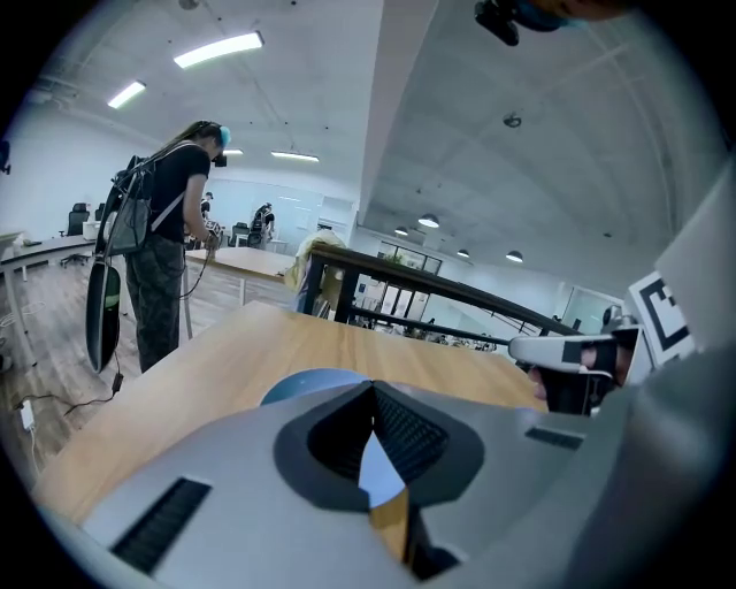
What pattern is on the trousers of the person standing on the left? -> Camouflage
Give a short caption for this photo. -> Gripper at a table in a large workroom
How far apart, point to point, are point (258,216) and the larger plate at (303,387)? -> approx 397cm
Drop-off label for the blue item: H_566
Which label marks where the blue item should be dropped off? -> The blue item should be dropped off at H_566.
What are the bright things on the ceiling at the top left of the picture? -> Long ceiling lights
